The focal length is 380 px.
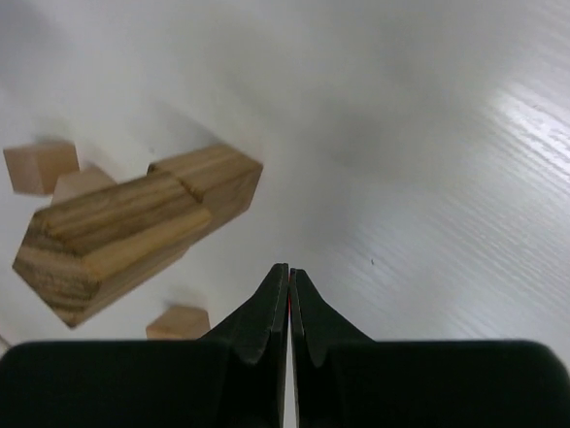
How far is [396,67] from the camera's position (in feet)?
0.56

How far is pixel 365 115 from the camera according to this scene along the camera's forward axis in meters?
0.18

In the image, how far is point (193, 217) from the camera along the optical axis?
0.15m

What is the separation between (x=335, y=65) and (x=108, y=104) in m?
0.15

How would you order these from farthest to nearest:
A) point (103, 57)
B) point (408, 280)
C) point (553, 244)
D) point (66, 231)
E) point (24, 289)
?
point (24, 289) > point (103, 57) > point (408, 280) > point (553, 244) > point (66, 231)

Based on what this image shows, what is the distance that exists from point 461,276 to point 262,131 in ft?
0.41

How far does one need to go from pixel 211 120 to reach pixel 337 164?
7.5 centimetres

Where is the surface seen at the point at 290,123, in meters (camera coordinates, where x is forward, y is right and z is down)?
(0.197, 0.003, -0.046)

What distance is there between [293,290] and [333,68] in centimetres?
11.6

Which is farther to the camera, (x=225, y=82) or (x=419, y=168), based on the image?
(x=225, y=82)

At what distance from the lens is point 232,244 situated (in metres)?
0.24

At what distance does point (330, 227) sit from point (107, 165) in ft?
0.51

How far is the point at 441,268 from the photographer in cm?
19.0

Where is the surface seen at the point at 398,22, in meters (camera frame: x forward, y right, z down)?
(0.164, 0.049, -0.083)

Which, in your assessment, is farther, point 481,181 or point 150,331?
point 150,331

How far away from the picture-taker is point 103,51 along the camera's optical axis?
228mm

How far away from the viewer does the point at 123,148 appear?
24.5cm

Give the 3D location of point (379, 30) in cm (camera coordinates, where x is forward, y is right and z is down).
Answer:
(16.7, 4.2, -8.1)

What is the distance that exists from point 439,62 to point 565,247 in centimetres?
9.9

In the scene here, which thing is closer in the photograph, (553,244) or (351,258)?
(553,244)

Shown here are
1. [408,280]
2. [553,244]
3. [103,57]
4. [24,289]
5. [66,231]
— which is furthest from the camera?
[24,289]

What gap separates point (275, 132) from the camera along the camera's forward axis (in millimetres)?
202

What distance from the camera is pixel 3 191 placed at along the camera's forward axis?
0.31 m
